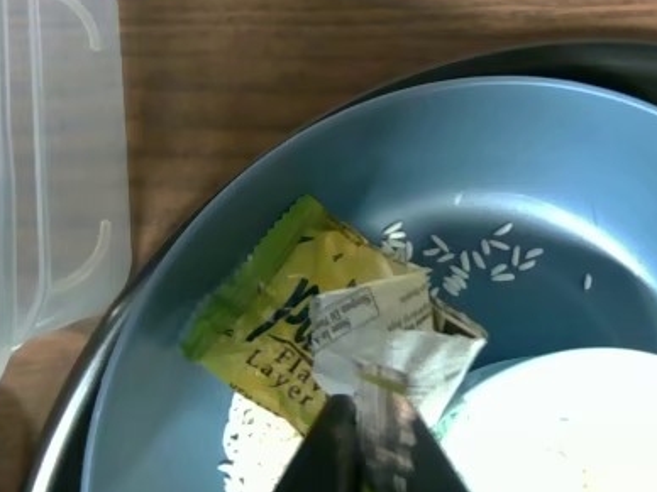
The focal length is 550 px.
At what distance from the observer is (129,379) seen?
5.44 inches

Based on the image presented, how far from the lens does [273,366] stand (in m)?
0.152

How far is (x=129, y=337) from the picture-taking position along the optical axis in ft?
0.444

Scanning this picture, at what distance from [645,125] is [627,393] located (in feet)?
0.229

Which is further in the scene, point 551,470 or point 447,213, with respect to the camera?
point 447,213

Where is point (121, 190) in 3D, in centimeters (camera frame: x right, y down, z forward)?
(-6.6, -1.8, 18.2)

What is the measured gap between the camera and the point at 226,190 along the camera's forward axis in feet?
0.459

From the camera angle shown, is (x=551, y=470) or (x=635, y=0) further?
(x=635, y=0)

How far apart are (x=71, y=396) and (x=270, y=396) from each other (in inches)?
2.24

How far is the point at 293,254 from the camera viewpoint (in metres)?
0.156

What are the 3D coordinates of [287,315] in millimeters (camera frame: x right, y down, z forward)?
(-11, 19, 153)

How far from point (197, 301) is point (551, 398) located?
3.78 inches

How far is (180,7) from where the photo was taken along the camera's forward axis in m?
0.184

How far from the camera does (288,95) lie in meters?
0.184

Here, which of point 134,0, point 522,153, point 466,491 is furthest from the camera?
point 134,0

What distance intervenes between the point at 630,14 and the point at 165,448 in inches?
8.21

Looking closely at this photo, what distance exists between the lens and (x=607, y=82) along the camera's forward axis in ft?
0.544
